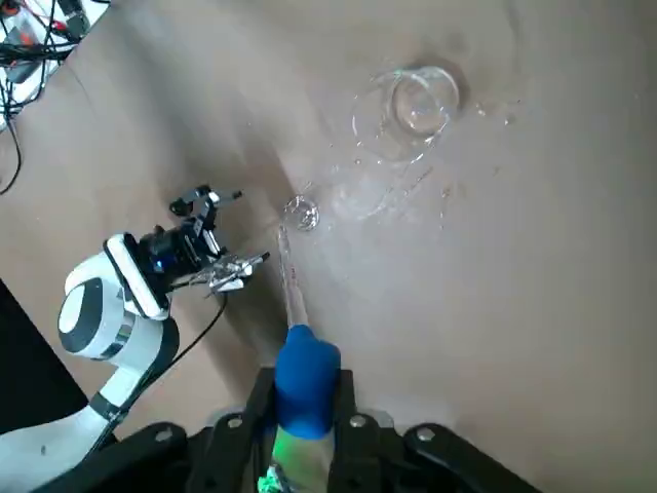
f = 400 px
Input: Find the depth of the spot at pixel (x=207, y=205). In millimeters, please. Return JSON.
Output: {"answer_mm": 489}
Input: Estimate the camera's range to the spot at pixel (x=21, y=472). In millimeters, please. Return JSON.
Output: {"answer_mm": 504}
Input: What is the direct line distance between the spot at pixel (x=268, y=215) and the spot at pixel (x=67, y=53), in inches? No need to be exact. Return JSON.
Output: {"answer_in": 19}
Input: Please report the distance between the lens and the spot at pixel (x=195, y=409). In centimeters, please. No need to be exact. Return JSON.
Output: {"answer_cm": 106}
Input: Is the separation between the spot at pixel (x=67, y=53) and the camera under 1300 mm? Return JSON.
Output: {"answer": true}
